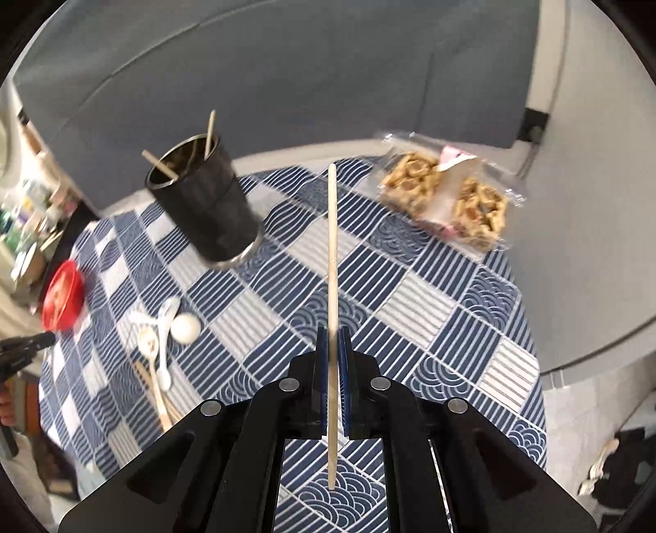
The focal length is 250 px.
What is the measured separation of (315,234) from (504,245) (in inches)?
10.37

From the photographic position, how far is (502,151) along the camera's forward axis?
42.8cm

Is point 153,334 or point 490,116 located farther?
point 490,116

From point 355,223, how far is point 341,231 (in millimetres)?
24

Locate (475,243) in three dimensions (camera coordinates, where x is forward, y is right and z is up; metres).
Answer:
(0.303, 0.204, 0.039)

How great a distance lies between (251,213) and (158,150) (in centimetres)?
33.6

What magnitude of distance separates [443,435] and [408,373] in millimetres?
202

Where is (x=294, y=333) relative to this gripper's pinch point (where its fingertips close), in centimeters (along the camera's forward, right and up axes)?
(15.8, -3.9, -3.5)

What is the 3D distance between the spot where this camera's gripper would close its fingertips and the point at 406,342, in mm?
168

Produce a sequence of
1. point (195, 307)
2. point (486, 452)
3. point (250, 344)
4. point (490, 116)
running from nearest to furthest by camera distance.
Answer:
point (486, 452), point (250, 344), point (195, 307), point (490, 116)

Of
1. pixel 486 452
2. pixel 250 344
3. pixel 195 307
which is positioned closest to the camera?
pixel 486 452

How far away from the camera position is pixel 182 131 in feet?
1.290

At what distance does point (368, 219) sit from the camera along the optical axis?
358 millimetres

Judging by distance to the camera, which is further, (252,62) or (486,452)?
(252,62)

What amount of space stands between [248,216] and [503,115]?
533 millimetres

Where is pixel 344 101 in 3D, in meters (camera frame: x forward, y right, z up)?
(0.373, 0.031, 0.304)

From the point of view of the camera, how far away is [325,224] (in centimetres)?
36.1

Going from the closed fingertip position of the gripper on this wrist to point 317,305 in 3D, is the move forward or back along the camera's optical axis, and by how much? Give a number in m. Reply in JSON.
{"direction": "forward", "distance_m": 0.171}

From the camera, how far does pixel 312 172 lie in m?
0.427

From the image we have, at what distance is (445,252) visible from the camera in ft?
1.035

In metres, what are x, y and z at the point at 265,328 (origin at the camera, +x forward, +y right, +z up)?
(0.293, -0.075, -0.067)

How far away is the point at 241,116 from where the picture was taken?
38.7cm

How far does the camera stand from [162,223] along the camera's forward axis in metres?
0.422

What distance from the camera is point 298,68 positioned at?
31.4 centimetres

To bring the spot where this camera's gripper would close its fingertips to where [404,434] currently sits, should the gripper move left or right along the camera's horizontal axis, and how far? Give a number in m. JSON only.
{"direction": "right", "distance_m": 0.020}

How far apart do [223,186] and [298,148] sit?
26.2 centimetres

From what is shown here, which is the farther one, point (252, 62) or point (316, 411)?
point (252, 62)
